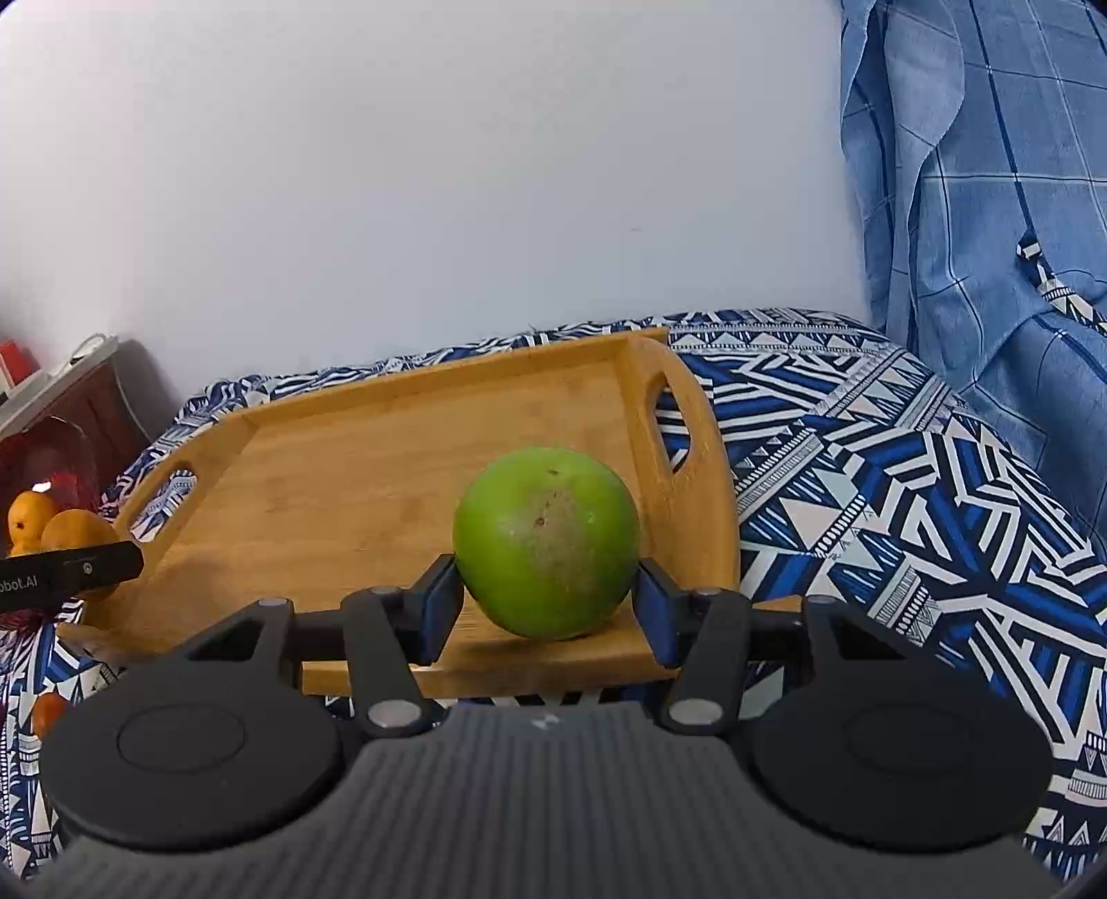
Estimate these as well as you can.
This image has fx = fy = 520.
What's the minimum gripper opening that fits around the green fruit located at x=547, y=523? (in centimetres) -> 4.6 centimetres
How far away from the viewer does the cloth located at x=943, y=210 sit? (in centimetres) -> 31.2 centimetres
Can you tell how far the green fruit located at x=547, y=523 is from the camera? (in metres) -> 0.118 metres
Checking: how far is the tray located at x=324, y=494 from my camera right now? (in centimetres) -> 28.2 centimetres
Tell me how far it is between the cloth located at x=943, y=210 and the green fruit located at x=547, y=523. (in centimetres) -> 44.8 centimetres
